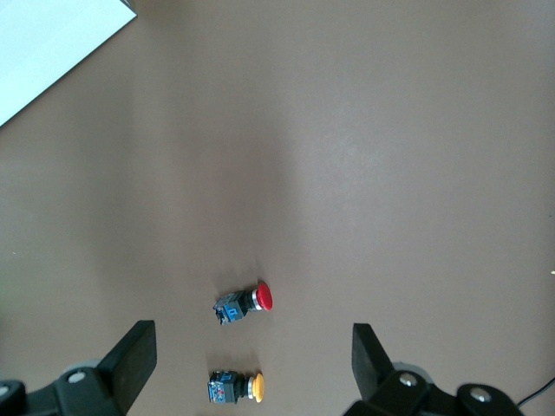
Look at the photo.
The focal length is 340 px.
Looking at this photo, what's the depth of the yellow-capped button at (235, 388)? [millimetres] 500 millimetres.
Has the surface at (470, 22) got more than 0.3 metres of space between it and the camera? Yes.
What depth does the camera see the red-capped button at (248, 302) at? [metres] 0.470 metres.
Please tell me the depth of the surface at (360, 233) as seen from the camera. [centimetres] 47.2 centimetres.
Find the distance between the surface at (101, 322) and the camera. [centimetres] 52.6 centimetres.
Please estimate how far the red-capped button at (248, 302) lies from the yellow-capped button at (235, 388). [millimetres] 143 millimetres.
